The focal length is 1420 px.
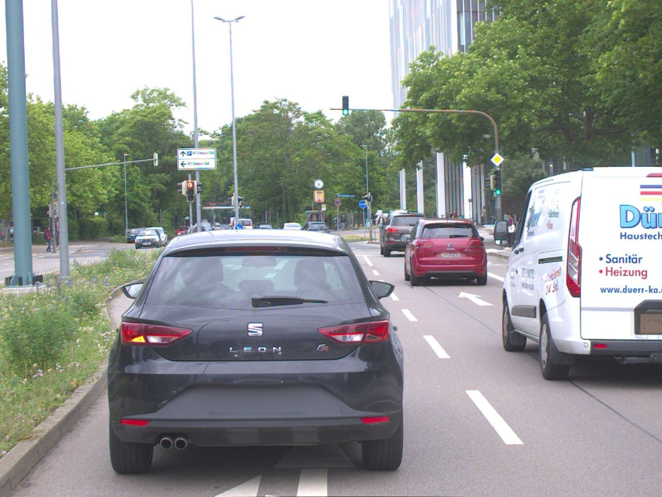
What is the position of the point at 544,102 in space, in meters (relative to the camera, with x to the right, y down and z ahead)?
(9.20, -6.23, 61.05)

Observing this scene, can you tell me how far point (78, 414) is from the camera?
10456 millimetres

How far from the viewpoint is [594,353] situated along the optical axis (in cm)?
1207

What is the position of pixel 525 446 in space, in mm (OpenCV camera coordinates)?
(1327, 1338, 9651)

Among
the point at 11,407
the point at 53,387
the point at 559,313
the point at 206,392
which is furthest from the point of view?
the point at 559,313

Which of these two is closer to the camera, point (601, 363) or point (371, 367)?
point (371, 367)

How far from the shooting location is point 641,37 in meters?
37.0

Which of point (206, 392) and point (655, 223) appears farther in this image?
point (655, 223)

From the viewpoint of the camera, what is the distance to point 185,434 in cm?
732

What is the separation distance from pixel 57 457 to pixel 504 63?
2151 inches

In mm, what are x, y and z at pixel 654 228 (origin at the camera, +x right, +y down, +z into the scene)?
(2738, -167, 11986)

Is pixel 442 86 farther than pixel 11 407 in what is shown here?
Yes

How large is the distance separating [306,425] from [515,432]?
332cm

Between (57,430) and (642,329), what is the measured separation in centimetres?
507

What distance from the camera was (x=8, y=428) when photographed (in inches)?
363

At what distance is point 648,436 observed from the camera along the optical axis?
10.1 meters

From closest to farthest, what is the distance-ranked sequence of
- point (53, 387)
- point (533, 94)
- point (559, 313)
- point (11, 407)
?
point (11, 407) → point (53, 387) → point (559, 313) → point (533, 94)

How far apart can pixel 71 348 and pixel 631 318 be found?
4.94 metres

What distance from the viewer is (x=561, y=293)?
12.9 meters

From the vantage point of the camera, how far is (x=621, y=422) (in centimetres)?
1074

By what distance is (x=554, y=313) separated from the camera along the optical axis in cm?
1322

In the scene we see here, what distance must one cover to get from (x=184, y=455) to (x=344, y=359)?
99 cm

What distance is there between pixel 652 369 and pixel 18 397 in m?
5.22
